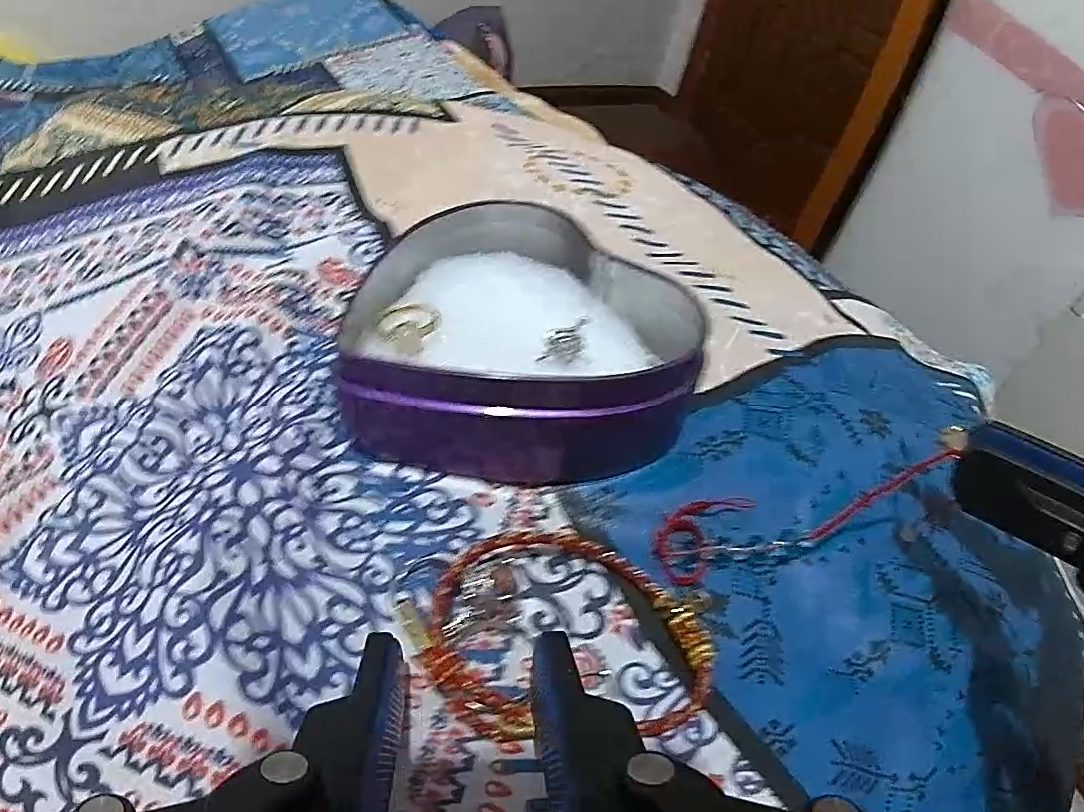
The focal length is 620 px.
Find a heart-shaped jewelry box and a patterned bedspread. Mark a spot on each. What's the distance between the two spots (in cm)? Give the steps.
Heart-shaped jewelry box: pixel (554, 428), depth ≈ 14.5 cm
Patterned bedspread: pixel (66, 532), depth ≈ 13.4 cm
Offset across the image ≈ 12.7 cm
Depth offset = 14.5 - 13.4 = 1.1 cm
Straight-line distance = √(offset across the image² + depth offset²) = √(12.7² + 1.1²) = 12.7 cm
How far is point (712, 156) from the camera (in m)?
1.66
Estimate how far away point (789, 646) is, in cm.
13.7
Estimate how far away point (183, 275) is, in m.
0.19
